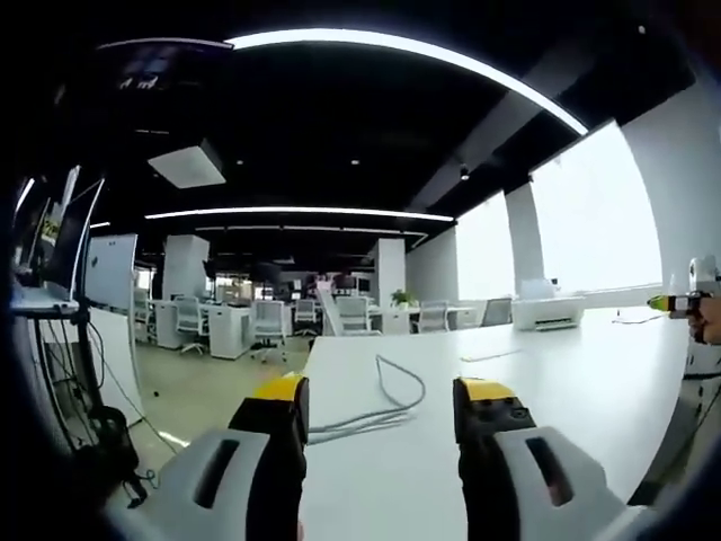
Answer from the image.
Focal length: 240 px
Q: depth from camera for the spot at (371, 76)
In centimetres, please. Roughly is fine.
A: 165 cm.
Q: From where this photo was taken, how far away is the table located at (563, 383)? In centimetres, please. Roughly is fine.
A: 32 cm.
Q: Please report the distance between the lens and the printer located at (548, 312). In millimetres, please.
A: 968 mm.
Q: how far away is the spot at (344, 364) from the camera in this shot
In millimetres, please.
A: 622 mm.
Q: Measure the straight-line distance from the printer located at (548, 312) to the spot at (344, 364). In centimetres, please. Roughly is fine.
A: 103 cm.
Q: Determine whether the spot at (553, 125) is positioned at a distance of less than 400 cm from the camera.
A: Yes.
